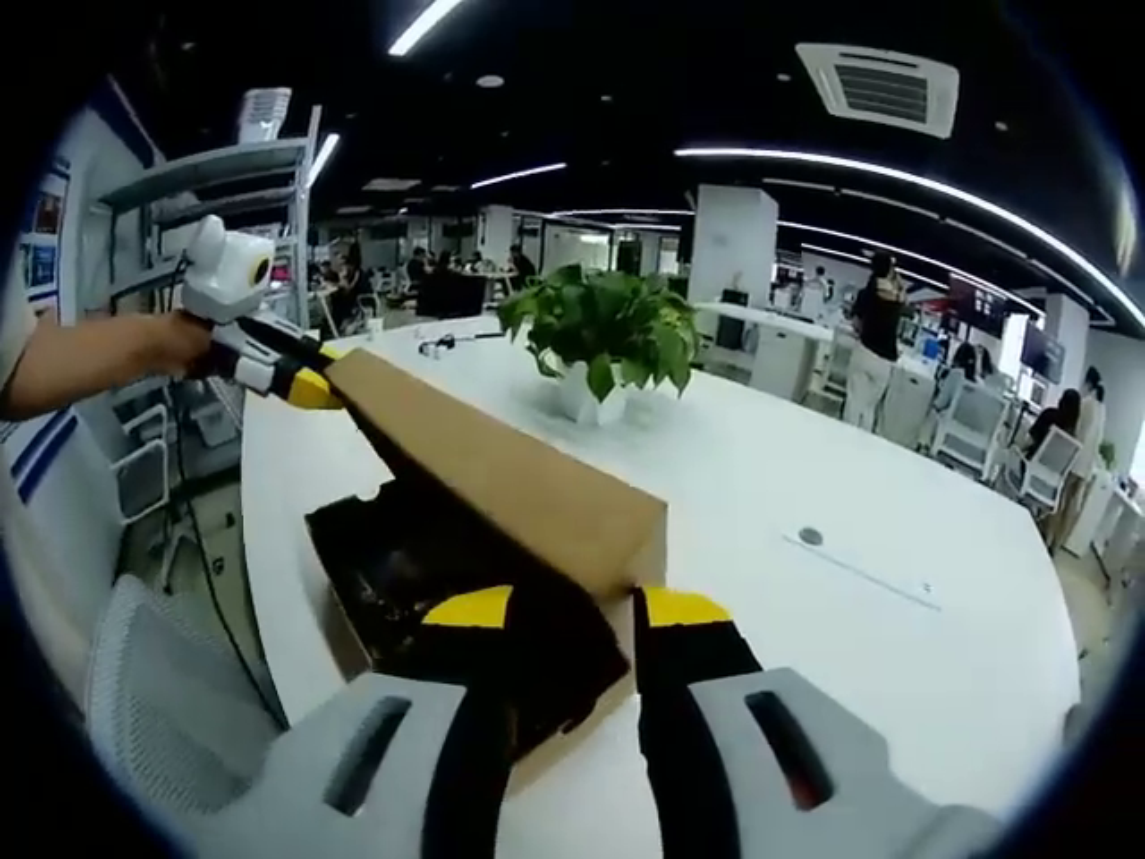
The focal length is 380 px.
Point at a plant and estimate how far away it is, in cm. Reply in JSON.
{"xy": [618, 323], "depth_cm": 60.1}
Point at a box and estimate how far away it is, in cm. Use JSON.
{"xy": [483, 509], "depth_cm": 12.7}
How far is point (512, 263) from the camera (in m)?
6.00
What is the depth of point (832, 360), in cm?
246.0
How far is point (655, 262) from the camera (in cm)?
578.1
